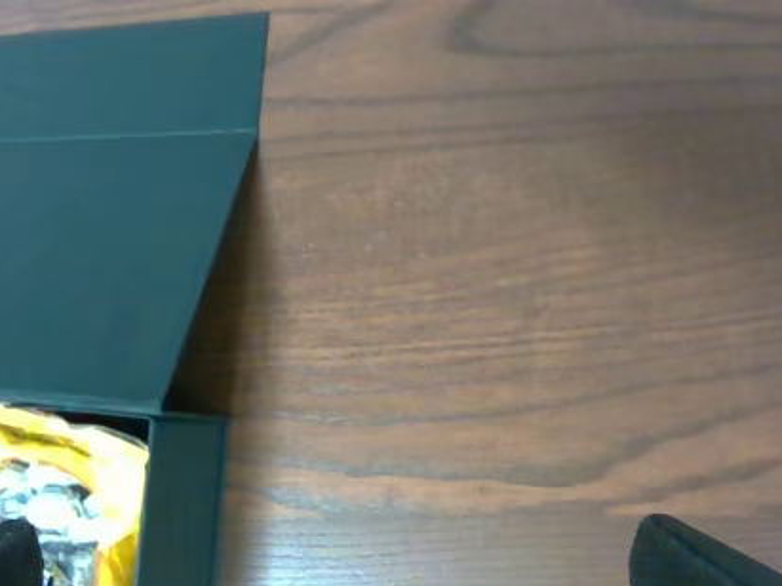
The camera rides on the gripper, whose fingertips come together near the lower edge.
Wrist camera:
- end effector lateral offset to the container at 189,552: 0.068 m to the left
- end effector to the container at 189,552 axial: 0.158 m
